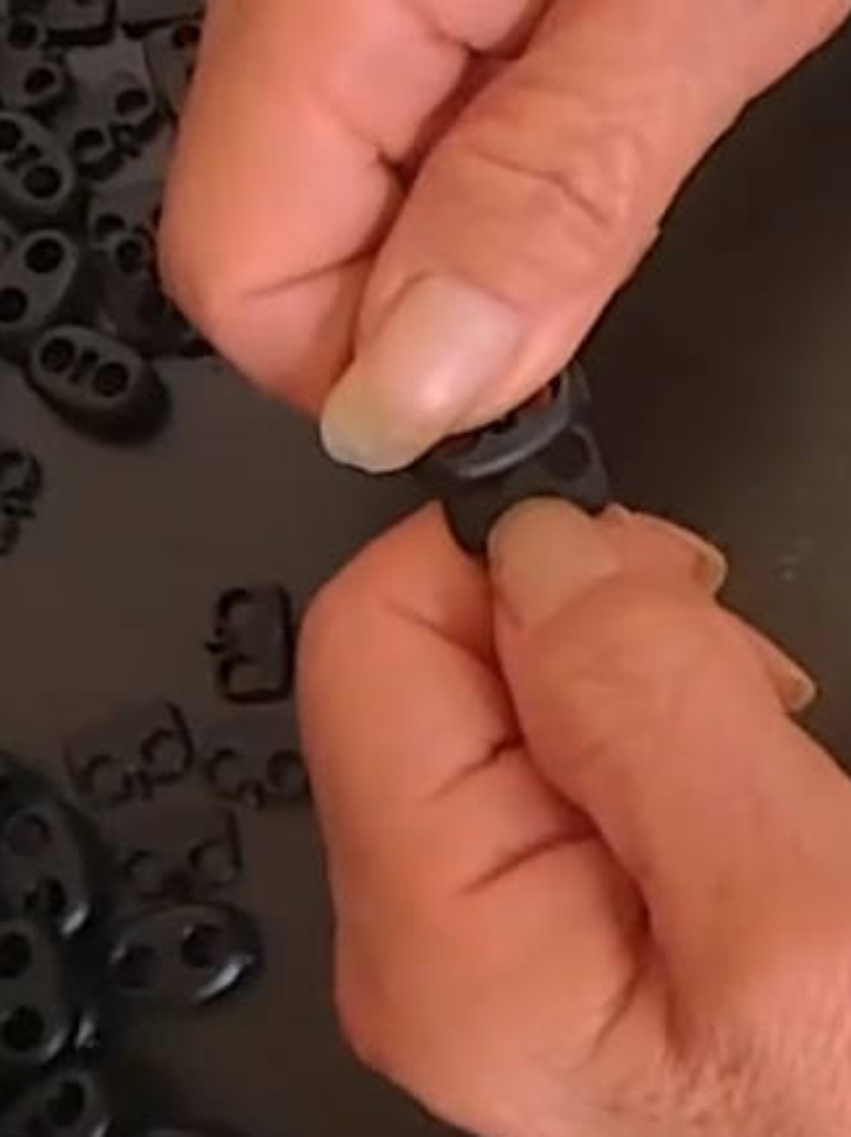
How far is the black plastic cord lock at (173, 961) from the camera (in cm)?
21.9
